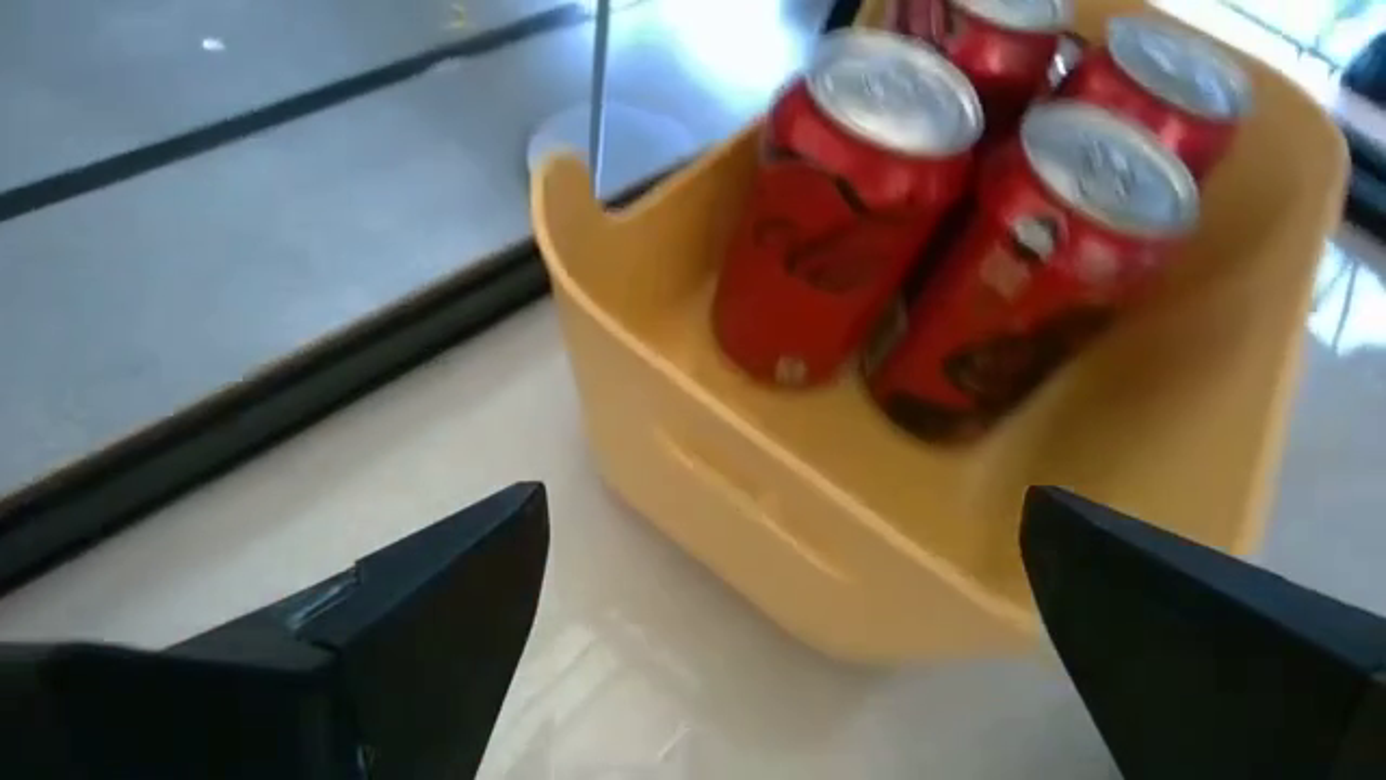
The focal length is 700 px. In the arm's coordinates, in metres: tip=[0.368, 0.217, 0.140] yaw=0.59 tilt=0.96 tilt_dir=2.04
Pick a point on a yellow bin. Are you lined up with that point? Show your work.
Yellow bin: pixel (850, 521)
Where the gripper would land if it went straight down: (658, 702)
Offset right in the picture ~ 0.025 m
Offset up in the picture ~ 0.014 m
Picture right, in the arm's axes = (cos(yaw), sin(yaw)) = (cos(0.59), sin(0.59)) = (0.831, 0.556)
Picture up, in the arm's axes = (-sin(yaw), cos(yaw)) = (-0.556, 0.831)
Move = offset right * picture right + offset up * picture up = 0.025 * (0.831, 0.556) + 0.014 * (-0.556, 0.831) = (0.013, 0.026) m
Target = tip + move = (0.368, 0.217) + (0.013, 0.026) = (0.381, 0.243) m
Length of the move = sqrt(0.013**2 + 0.026**2) = 0.029 m
Lined up (within 0.02 m)? 0.029 >= 0.02, so no
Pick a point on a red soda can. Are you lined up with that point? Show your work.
Red soda can: pixel (873, 126)
Where the gripper would land if it went straight down: (658, 702)
Offset right in the picture ~ 0.040 m
Offset up in the picture ~ 0.126 m
Picture right, in the arm's axes = (cos(yaw), sin(yaw)) = (cos(0.59), sin(0.59)) = (0.831, 0.556)
Picture up, in the arm's axes = (-sin(yaw), cos(yaw)) = (-0.556, 0.831)
Move = offset right * picture right + offset up * picture up = 0.040 * (0.831, 0.556) + 0.126 * (-0.556, 0.831) = (-0.037, 0.127) m
Target = tip + move = (0.368, 0.217) + (-0.037, 0.127) = (0.331, 0.344) m
Length of the move = sqrt((-0.037)**2 + 0.127**2) = 0.132 m
Lined up (within 0.02 m)? 0.132 >= 0.02, so no
